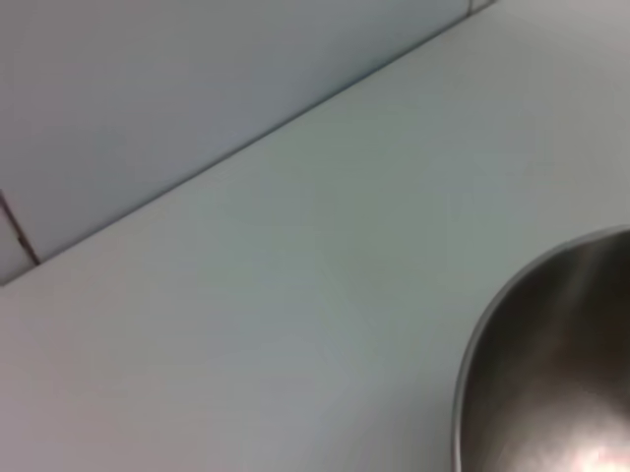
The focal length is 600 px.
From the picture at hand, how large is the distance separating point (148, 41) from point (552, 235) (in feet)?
0.824

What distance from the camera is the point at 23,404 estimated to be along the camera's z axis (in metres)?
0.293

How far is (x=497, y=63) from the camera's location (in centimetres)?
46.3

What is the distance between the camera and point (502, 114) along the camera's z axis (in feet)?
1.394

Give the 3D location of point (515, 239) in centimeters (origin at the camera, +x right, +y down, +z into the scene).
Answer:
(12.2, 0.0, 35.4)

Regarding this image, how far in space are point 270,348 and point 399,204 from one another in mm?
126

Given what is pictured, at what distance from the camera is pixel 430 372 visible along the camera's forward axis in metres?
0.306

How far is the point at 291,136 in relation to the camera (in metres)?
0.412

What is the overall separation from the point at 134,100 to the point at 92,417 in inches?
6.45

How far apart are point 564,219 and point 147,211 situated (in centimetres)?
25.3

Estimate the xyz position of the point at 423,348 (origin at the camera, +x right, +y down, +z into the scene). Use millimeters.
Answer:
(60, 57, 312)

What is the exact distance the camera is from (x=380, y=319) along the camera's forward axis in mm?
321

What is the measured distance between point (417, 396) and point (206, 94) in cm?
21.0

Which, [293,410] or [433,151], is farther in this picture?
[433,151]

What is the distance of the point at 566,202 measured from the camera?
373 mm

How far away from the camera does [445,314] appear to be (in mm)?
326

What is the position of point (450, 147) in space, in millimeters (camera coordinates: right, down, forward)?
(95, -61, 404)

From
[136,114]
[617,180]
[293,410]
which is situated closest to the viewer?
[293,410]

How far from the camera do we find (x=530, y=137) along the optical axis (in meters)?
0.410

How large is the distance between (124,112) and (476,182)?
217 mm

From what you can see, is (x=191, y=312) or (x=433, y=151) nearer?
(x=191, y=312)

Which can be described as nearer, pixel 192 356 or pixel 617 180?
pixel 192 356

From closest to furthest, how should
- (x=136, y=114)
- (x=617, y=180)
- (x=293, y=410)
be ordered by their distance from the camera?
(x=293, y=410) < (x=136, y=114) < (x=617, y=180)
